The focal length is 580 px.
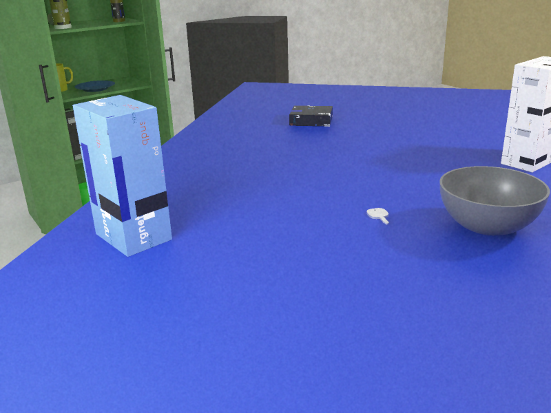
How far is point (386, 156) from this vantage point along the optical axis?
105.5cm

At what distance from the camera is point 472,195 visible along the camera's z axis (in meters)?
0.838

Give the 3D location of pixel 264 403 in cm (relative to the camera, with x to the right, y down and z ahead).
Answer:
(-1.0, 17.1, 50.9)

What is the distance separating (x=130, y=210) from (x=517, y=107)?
0.638 metres

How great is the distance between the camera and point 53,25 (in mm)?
2464

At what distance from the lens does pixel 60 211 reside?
7.895 feet

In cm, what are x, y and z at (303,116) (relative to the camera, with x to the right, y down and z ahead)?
(5.9, -18.9, 122.9)

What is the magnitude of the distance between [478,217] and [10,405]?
1.832 feet

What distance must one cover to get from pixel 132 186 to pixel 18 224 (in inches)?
84.68

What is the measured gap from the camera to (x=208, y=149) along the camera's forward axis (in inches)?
44.04

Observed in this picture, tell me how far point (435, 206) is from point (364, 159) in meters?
0.217

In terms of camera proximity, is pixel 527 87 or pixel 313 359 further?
pixel 527 87

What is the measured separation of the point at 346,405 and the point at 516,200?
452 mm

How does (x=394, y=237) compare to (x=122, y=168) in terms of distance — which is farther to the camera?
(x=394, y=237)

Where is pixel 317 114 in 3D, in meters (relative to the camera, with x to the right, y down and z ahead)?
(0.087, -0.192, 1.223)

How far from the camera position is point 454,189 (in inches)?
32.64

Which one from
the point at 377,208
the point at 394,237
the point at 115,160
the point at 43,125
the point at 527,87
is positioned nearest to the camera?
the point at 115,160

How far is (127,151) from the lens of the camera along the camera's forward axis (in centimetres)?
70.3

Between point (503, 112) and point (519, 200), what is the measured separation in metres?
0.536

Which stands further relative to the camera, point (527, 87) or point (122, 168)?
point (527, 87)

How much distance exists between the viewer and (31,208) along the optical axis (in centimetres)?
264.9

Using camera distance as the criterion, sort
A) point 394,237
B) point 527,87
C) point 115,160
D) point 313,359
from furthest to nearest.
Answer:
point 527,87
point 394,237
point 115,160
point 313,359

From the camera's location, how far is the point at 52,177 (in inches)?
92.44
